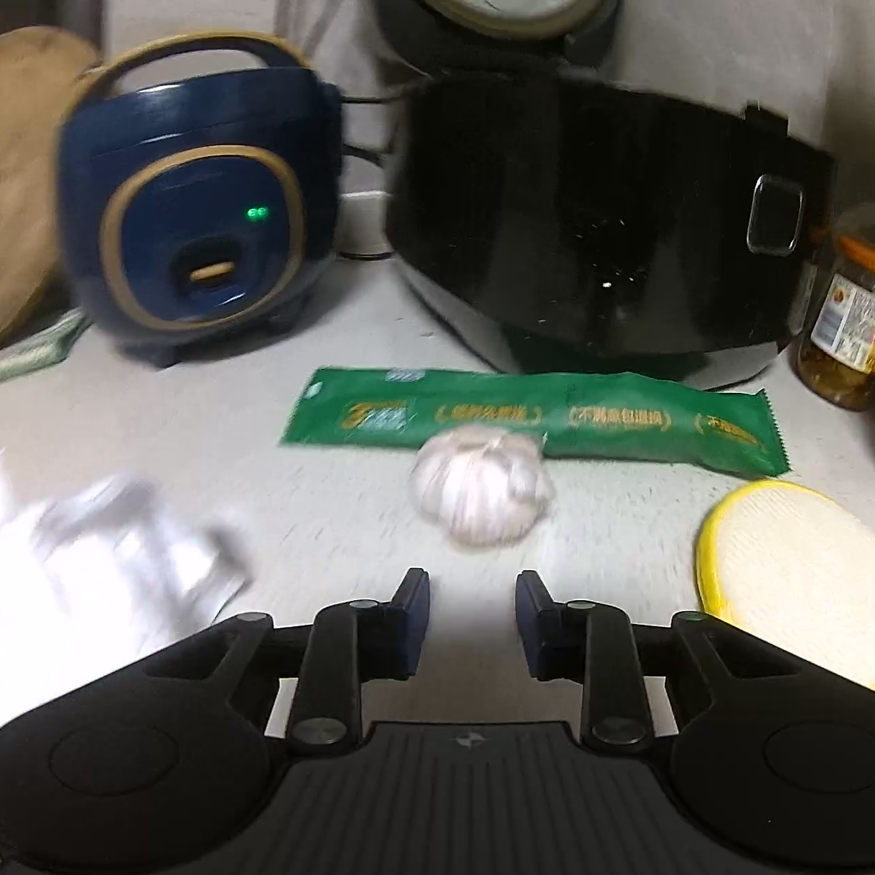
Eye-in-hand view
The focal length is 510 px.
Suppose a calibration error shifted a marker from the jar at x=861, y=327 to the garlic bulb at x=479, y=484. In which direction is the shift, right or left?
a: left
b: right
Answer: a
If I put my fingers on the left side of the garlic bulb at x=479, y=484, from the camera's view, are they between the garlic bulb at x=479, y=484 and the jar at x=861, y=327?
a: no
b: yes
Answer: a
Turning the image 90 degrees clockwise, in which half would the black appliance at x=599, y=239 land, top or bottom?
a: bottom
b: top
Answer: a
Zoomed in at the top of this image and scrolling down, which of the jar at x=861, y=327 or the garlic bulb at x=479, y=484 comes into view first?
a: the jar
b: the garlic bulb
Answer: a
